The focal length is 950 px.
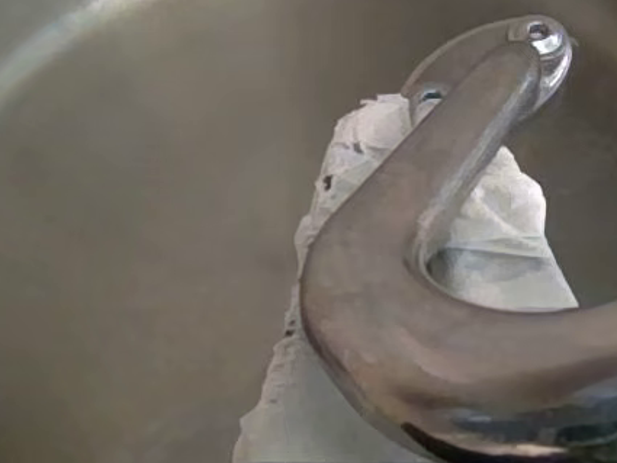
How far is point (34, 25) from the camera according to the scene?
14.32 inches

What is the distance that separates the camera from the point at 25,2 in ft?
1.183

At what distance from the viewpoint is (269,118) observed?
364mm

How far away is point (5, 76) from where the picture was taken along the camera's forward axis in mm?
360

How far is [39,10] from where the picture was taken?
364 millimetres

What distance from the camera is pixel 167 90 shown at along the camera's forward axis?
14.57 inches
